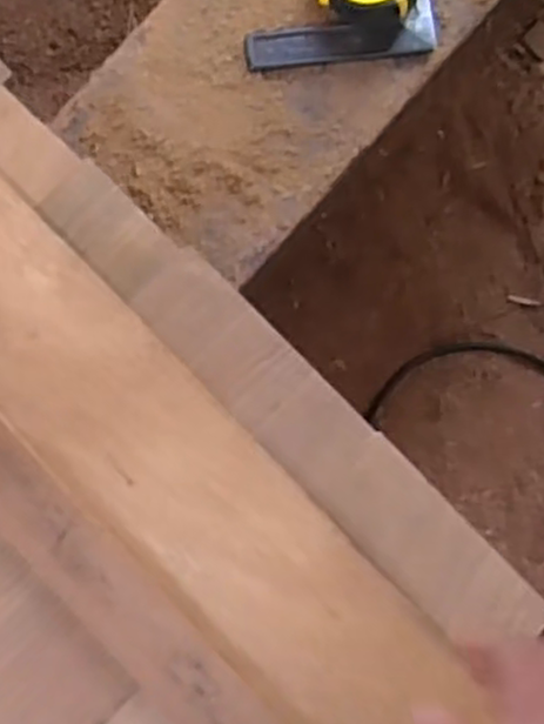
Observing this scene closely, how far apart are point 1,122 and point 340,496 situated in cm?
31.8

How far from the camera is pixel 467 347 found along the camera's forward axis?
123.7 cm

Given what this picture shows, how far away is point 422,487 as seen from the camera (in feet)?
1.827

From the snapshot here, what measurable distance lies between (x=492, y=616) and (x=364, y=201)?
2.436 feet

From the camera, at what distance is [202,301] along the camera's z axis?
0.546 metres

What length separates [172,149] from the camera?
58.3 centimetres

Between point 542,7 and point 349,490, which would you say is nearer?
point 349,490

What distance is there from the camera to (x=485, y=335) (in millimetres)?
1240

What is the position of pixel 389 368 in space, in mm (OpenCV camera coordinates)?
(158, 5, 1219)

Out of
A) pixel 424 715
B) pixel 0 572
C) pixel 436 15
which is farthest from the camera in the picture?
pixel 436 15

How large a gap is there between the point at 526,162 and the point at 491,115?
83 millimetres

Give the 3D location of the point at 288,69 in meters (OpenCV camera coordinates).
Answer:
(0.012, -0.203, 0.587)

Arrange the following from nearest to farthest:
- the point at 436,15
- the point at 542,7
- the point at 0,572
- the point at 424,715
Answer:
the point at 424,715 → the point at 0,572 → the point at 436,15 → the point at 542,7

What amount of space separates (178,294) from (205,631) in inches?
7.84

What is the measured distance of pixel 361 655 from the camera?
21.32 inches

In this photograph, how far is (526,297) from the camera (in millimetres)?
1245

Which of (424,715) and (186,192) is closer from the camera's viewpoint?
(424,715)

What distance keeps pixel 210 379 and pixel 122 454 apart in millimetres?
70

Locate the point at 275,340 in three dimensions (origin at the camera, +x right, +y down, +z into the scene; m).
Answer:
(0.002, -0.015, 0.548)

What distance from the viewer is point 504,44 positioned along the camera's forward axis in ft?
3.962

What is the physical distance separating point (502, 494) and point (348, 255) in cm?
37.6

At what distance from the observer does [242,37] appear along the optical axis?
1.925ft
